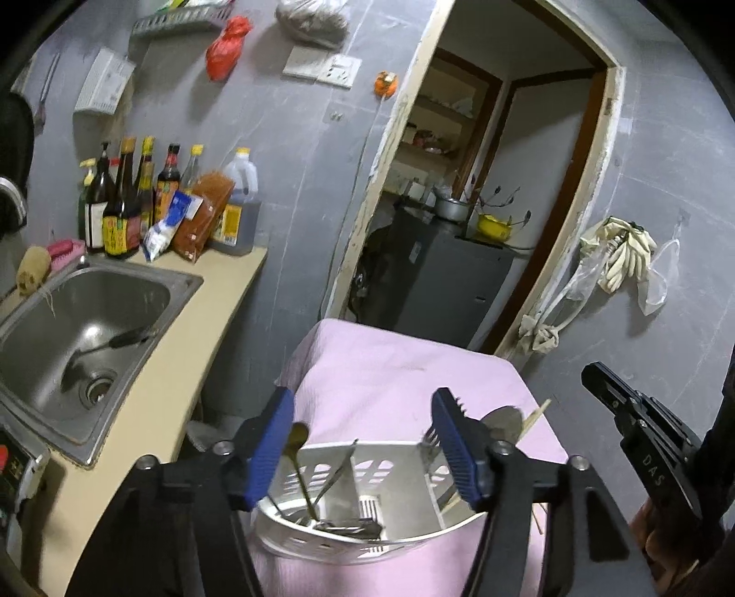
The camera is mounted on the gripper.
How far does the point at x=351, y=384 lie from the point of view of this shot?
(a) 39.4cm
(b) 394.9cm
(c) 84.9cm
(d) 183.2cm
(a) 39.4cm
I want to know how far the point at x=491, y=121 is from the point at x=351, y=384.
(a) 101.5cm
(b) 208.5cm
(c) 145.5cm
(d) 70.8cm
(b) 208.5cm
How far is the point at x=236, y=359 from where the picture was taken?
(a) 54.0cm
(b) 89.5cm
(b) 89.5cm
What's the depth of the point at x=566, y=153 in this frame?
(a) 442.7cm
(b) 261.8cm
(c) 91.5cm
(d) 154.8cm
(c) 91.5cm
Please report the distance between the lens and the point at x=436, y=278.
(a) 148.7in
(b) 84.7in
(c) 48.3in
(c) 48.3in
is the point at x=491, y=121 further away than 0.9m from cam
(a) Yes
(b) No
(a) Yes
